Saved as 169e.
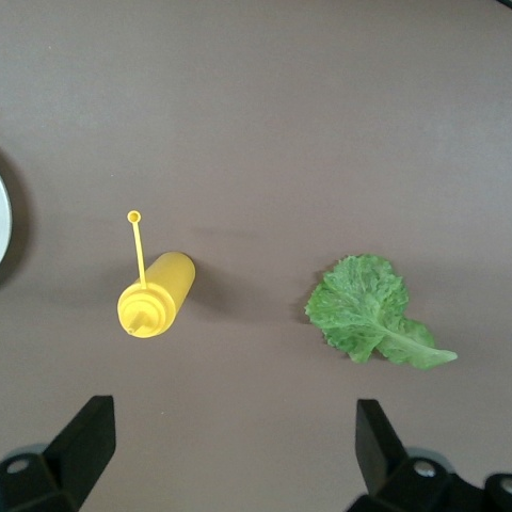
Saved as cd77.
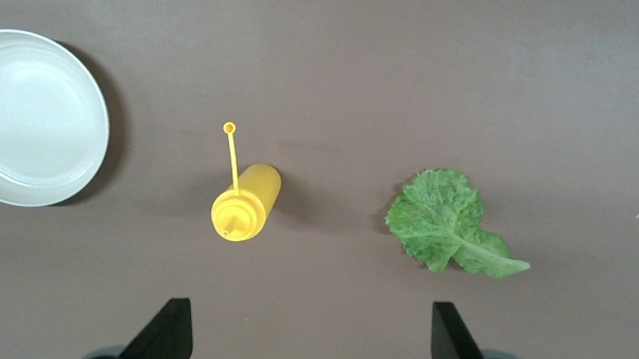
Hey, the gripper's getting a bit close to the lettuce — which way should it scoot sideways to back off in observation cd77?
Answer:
left
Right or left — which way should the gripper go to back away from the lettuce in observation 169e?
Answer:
left
